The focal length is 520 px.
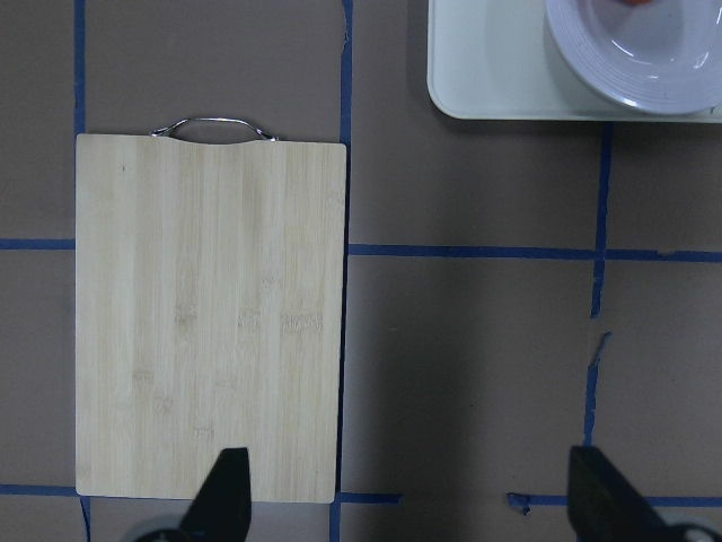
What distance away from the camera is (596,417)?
49.6 cm

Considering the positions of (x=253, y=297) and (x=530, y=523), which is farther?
(x=530, y=523)

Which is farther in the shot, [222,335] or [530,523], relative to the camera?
[530,523]

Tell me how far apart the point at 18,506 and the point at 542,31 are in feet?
2.160

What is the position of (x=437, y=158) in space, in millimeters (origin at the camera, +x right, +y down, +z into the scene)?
(67, -105, 478)

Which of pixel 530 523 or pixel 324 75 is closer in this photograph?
pixel 324 75

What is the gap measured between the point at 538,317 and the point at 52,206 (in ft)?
1.506

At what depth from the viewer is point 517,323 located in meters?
0.489

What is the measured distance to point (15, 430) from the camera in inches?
19.32

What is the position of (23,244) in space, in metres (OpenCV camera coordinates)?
(-0.312, -0.026, 0.478)

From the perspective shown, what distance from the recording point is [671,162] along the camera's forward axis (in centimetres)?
47.9

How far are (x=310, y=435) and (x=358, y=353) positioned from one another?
3.37 inches

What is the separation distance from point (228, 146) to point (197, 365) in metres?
0.198

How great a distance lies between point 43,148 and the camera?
18.62 inches

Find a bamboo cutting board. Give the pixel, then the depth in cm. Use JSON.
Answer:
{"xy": [210, 316], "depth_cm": 47.0}

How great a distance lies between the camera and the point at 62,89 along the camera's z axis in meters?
0.470

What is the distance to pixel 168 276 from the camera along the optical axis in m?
0.467

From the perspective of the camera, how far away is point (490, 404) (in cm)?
49.5
